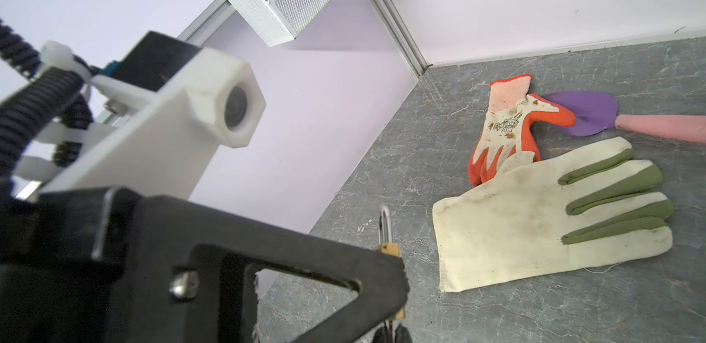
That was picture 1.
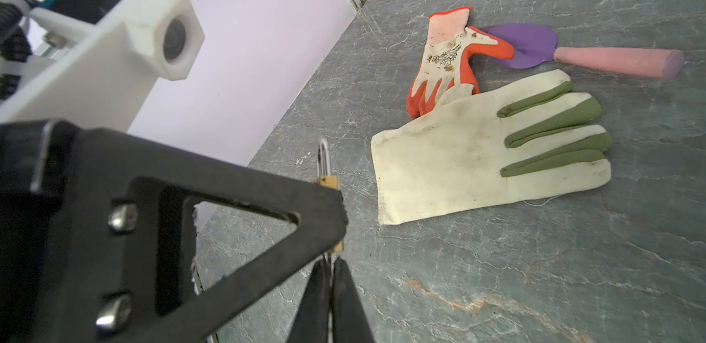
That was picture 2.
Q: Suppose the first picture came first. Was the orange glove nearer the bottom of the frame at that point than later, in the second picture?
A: yes
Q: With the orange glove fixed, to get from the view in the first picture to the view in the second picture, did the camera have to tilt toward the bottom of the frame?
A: yes
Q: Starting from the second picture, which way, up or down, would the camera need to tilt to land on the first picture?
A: up
